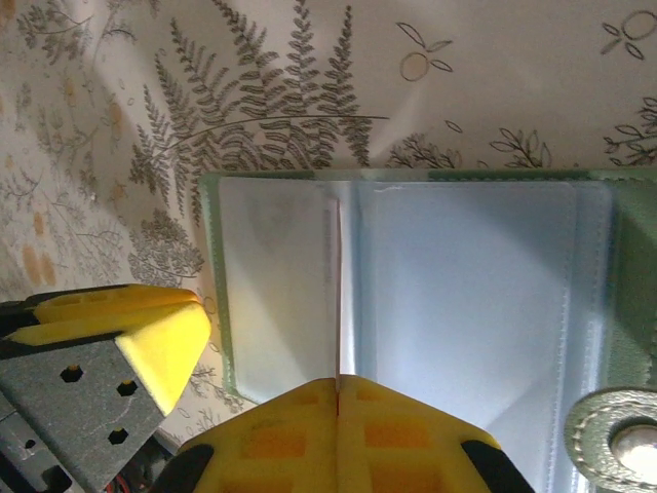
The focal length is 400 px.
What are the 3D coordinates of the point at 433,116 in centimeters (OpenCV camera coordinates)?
(2.9, -3.7, 11.5)

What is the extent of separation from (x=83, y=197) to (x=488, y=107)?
0.262 m

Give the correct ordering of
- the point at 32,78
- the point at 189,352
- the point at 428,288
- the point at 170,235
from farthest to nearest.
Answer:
the point at 32,78 → the point at 170,235 → the point at 189,352 → the point at 428,288

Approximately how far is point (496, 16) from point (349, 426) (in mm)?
102

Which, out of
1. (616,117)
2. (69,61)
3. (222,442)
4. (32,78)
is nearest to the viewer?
(222,442)

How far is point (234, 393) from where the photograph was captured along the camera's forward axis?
19.8 centimetres

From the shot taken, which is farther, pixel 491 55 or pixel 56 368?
pixel 56 368

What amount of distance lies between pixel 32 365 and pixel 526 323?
144 millimetres

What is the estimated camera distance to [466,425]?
68 millimetres

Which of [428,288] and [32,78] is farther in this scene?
[32,78]

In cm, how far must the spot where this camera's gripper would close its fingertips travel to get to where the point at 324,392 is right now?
1.3

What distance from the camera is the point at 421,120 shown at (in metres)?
0.117

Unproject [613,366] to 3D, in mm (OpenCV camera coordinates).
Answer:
(65, 28, 91)

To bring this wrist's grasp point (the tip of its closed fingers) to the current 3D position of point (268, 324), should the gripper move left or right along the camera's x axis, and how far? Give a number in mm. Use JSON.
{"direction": "left", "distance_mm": 26}

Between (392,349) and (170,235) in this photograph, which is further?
(170,235)

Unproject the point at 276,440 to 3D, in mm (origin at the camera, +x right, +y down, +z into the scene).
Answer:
(-10, 34, 70)

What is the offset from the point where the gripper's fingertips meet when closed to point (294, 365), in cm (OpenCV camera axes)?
(-1.6, 1.0, 6.1)

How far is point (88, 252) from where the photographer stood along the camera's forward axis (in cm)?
27.6

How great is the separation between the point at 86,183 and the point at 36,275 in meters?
0.157

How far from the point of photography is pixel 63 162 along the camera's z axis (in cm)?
27.5

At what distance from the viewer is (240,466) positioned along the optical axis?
58 millimetres

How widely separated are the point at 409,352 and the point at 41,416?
0.117 m

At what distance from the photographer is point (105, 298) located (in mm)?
171

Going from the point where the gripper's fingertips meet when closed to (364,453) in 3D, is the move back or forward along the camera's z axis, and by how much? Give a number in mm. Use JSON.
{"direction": "back", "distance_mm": 32}

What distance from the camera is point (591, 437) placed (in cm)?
7.2

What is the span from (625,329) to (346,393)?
6.5 centimetres

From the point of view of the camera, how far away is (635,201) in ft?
0.284
